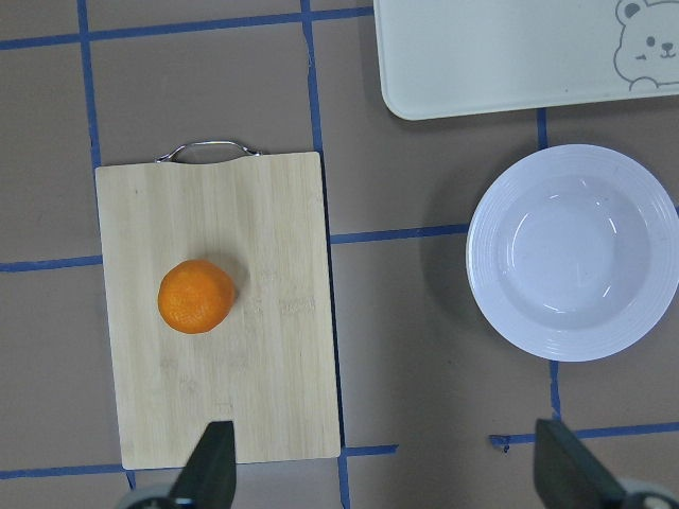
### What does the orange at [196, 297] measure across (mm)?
69 mm

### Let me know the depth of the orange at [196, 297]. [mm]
465 mm

